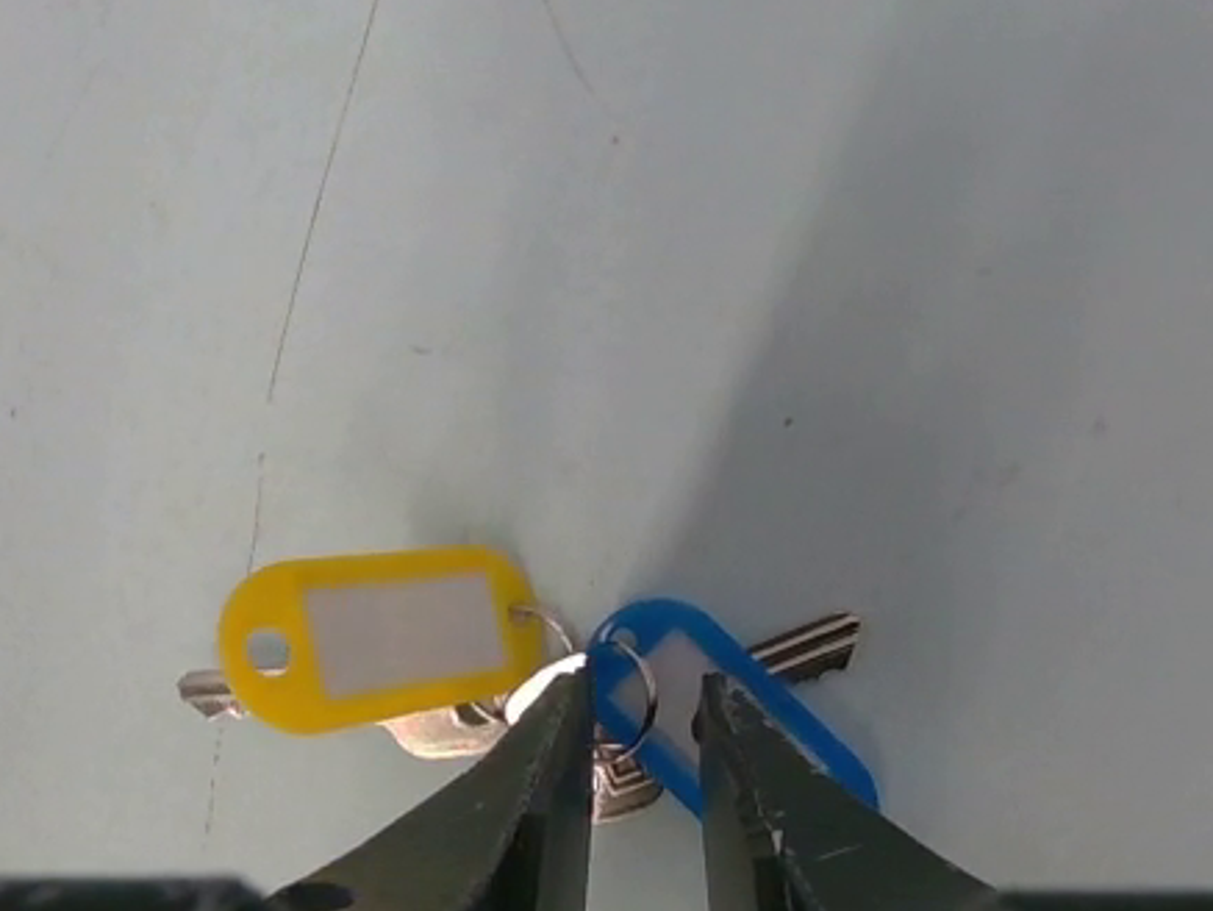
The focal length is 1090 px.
- How much distance lies between the yellow tag at (392,634) and the blue tag at (681,642), point to point (centimetres)?
= 4.1
- Report the longest visible dimension of the yellow tag at (392,634). In centimetres, please.
= 4.6
- In this image, is the yellow tag at (392,634) narrower than 3.4 centimeters?
= Yep
- Find the distance between the blue tag at (681,642) and the camera. In centimetres, please.
= 15.9
- What's the range from the camera to the yellow tag at (392,634) (centimetres)?
= 15.0
